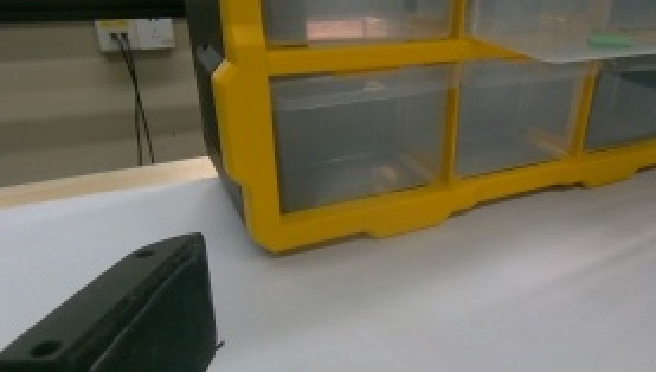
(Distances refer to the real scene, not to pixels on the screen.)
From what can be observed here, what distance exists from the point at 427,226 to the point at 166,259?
27.1 cm

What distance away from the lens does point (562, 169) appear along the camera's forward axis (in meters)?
0.37

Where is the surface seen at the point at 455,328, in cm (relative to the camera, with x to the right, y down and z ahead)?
(6.4, 7.2, 24.9)

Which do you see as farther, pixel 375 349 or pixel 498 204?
pixel 498 204

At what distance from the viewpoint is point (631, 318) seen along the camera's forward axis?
0.25m

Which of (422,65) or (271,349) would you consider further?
(422,65)

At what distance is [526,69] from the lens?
0.33 metres

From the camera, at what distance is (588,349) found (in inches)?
9.01

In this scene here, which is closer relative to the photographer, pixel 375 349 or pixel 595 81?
pixel 375 349

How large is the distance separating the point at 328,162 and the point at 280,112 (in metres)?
0.04

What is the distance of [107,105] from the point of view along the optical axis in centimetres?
166.0

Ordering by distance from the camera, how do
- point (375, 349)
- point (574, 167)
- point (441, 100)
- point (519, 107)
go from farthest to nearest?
point (574, 167), point (519, 107), point (441, 100), point (375, 349)

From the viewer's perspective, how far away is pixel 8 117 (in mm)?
1580

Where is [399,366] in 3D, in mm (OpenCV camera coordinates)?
(33, 82, 228)

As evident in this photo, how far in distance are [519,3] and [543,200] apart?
0.16 m

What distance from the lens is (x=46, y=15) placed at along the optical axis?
1.51 m

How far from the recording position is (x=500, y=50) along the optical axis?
31.5 centimetres

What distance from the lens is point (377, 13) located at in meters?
0.29

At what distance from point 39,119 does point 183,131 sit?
392 millimetres

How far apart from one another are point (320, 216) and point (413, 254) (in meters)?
0.06

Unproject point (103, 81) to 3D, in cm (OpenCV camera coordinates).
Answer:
(-65.2, -30.3, 163.4)

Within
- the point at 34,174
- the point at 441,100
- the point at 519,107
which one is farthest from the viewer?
the point at 34,174

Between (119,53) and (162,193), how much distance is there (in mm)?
1363
